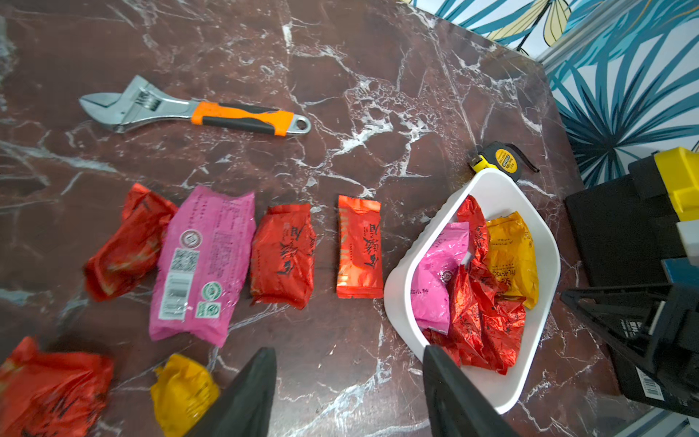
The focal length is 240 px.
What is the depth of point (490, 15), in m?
0.536
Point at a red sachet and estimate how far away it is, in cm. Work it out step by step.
Location: (282, 260)
Endpoints: (280, 302), (285, 205)
Apparent size = √((285 - 280)² + (302 - 205)²) = 97 px
Physical size ≈ 8.4 cm
Distance = focal length × physical size / apparent size = 240 × 8.4 / 97 = 20.8 cm
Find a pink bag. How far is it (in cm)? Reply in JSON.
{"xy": [205, 255], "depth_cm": 20.2}
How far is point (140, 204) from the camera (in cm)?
19.0
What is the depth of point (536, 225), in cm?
33.3
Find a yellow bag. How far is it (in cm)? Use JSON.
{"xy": [185, 390], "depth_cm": 16.0}
